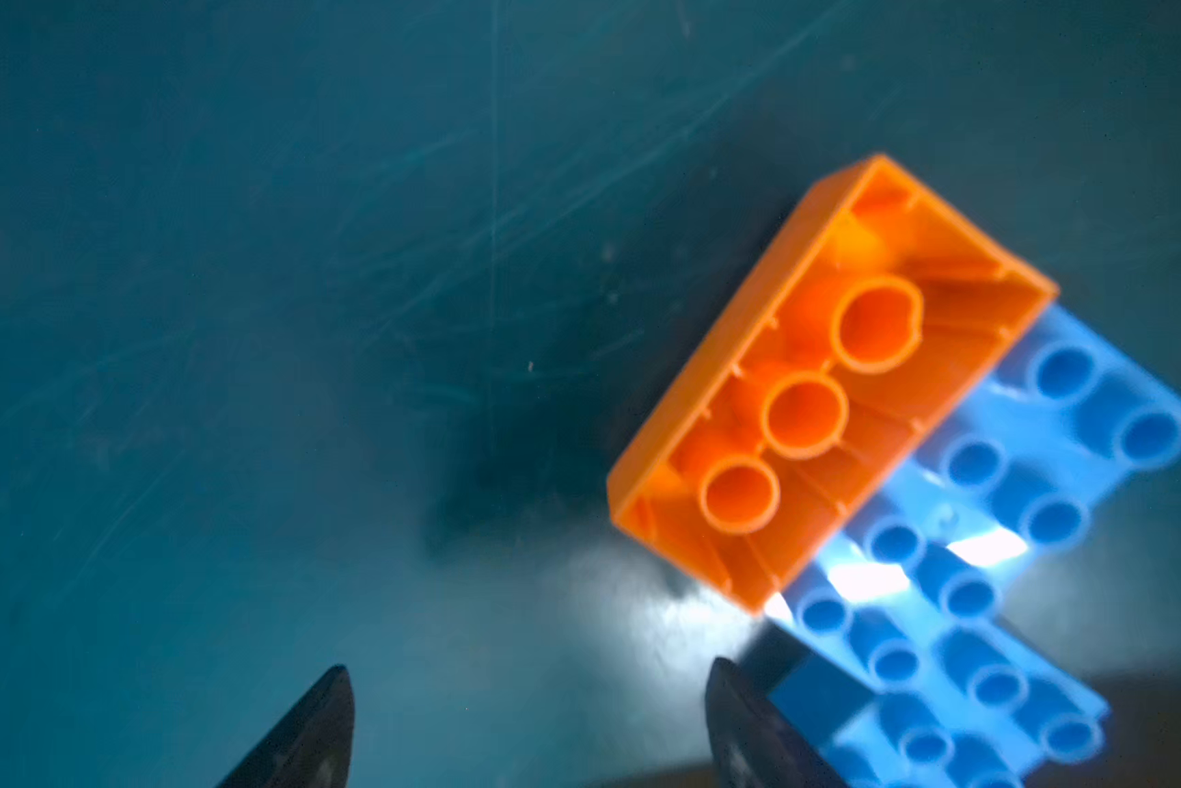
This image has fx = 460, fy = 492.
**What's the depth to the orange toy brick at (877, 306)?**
I'd say 0.07 m.

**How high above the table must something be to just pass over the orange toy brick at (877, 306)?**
It reaches 0.02 m.

